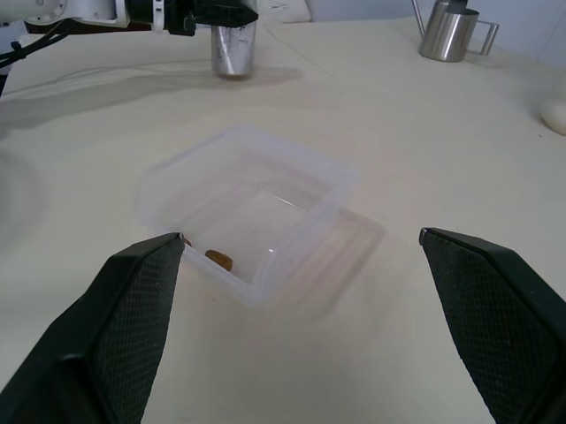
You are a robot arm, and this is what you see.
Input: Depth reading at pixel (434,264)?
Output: 9.7 cm
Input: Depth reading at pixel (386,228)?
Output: 26.0 cm
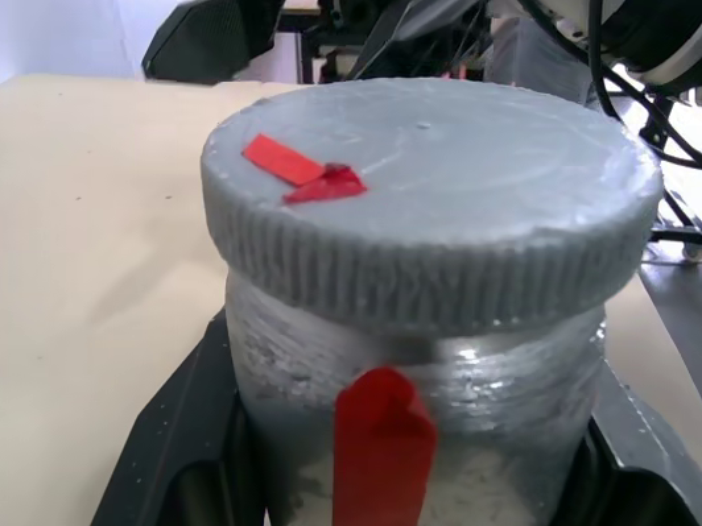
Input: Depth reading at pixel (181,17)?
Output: 15.7 cm
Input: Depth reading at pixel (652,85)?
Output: 27.5 cm
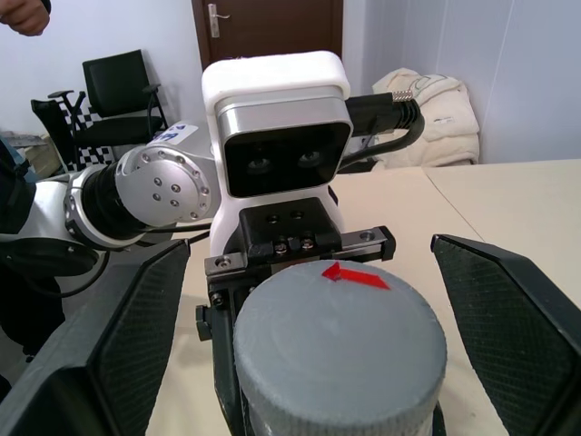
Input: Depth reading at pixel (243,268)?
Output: 13.6 cm
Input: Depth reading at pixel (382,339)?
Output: 7.4 cm
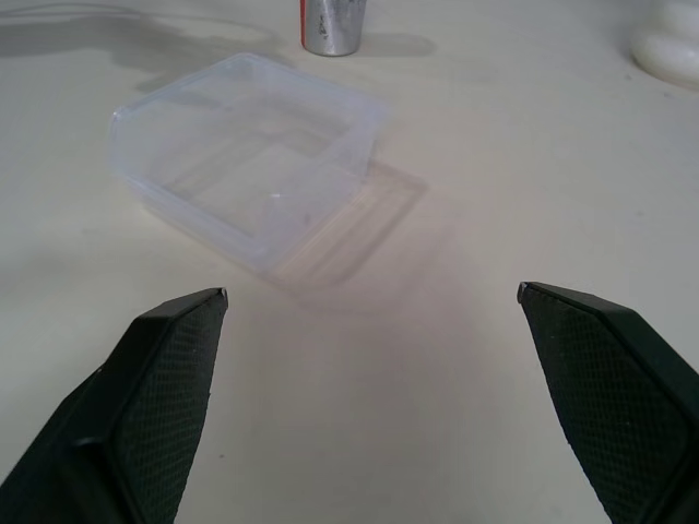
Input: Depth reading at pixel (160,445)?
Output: 6.7 cm
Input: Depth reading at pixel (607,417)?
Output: 7.1 cm
